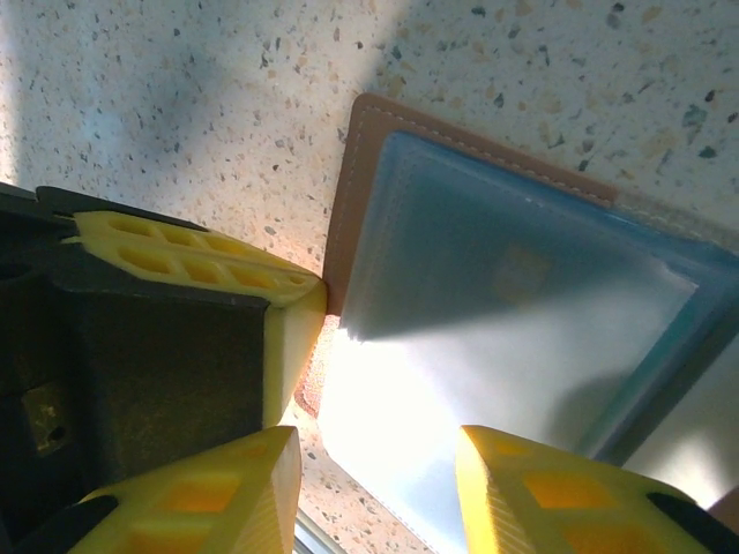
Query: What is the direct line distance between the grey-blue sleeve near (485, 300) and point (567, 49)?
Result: Looks like 5 cm.
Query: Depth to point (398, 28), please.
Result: Depth: 10 cm.
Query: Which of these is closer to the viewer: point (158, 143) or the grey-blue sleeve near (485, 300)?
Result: The grey-blue sleeve near (485, 300), by the look of it.
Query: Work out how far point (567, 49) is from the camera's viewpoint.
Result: About 8 cm.
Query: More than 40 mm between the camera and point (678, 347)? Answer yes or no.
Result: Yes
